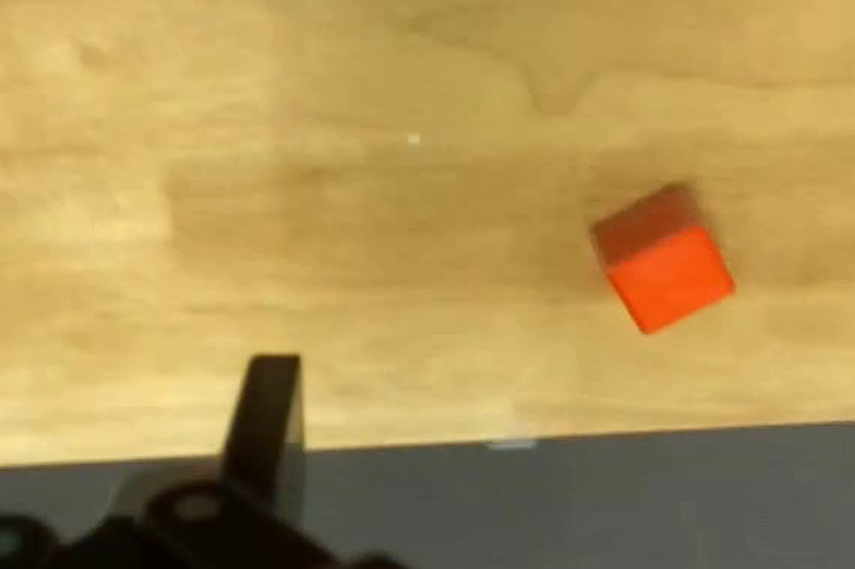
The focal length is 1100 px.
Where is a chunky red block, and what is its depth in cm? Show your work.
Pixel: (666, 265)
Opposite edges: (634, 203), (689, 314)
Size in pixels = √((689 − 634)² + (314 − 203)²) = 124 px
Actual size ≈ 4.5 cm
Depth = focal length × actual size / size in pixels = 1100 × 4.5 / 124 = 39.9 cm
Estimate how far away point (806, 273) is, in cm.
43.2
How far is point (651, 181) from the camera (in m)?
0.400
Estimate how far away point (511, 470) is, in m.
1.063
